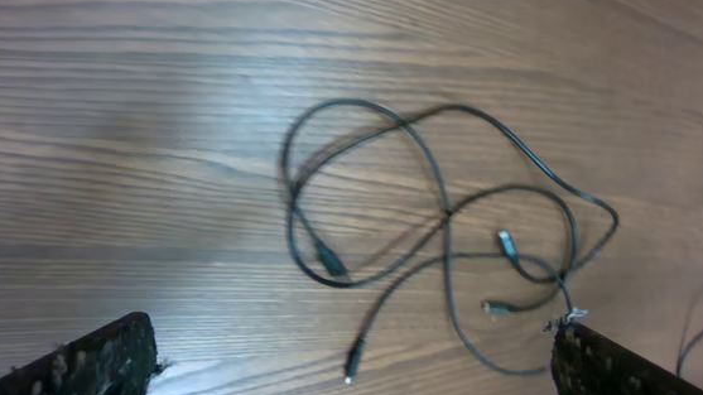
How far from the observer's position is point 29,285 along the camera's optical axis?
27.6 centimetres

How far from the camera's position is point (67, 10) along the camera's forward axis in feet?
0.85

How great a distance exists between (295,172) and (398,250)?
0.394 ft

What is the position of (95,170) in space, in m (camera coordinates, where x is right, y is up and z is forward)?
(-0.173, 0.018, 0.279)

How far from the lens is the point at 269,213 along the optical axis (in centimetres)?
32.7

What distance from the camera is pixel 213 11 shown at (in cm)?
29.1

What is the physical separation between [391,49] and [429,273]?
207 millimetres

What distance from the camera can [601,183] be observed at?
18.12 inches

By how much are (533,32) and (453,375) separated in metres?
0.35

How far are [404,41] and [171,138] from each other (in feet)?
0.67

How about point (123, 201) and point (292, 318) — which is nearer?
point (123, 201)

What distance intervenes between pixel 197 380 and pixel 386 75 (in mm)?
292

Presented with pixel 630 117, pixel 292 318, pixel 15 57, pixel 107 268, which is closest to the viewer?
pixel 15 57

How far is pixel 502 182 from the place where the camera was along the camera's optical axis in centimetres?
40.7

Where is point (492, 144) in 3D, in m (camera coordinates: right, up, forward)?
(0.138, 0.052, 0.396)

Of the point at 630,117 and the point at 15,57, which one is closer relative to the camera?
the point at 15,57

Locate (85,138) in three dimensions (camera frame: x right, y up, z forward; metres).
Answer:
(-0.177, 0.040, 0.274)

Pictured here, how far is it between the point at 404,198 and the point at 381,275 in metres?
0.07

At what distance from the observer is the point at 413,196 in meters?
0.37

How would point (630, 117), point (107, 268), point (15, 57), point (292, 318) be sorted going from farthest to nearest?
point (630, 117), point (292, 318), point (107, 268), point (15, 57)

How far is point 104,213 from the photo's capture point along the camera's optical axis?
11.24 inches

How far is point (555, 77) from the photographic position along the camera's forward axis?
412mm

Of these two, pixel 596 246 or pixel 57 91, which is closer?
pixel 57 91
